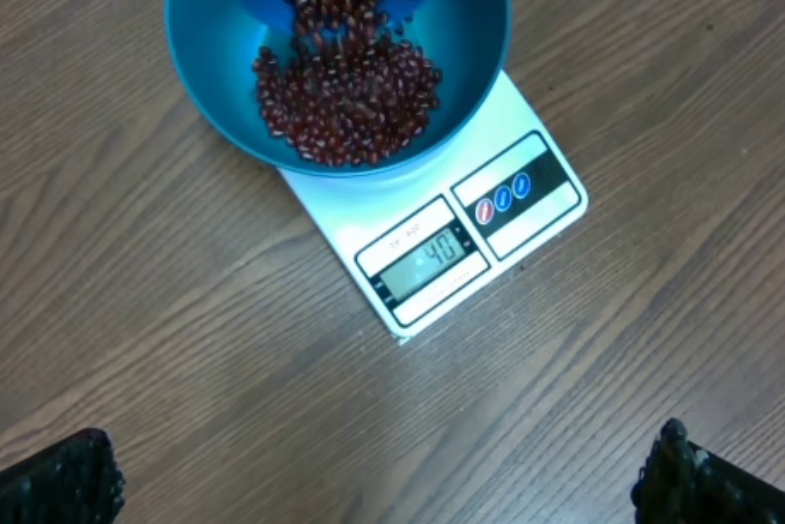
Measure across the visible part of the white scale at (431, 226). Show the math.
Physical span ≈ 15.3 cm
Opposite edges: (341, 258), (540, 122)
Apparent span = √((540 − 341)² + (258 − 122)²) = 241 px
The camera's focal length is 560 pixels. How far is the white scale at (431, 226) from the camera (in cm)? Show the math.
Depth = focal length × physical span / apparent span = 560 × 15.3 / 241 = 35.6 cm
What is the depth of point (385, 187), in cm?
34.3
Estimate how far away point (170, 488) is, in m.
0.344
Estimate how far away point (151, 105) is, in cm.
36.6
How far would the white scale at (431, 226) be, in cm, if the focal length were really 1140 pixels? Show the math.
Depth = focal length × physical span / apparent span = 1140 × 15.3 / 241 = 72.4 cm
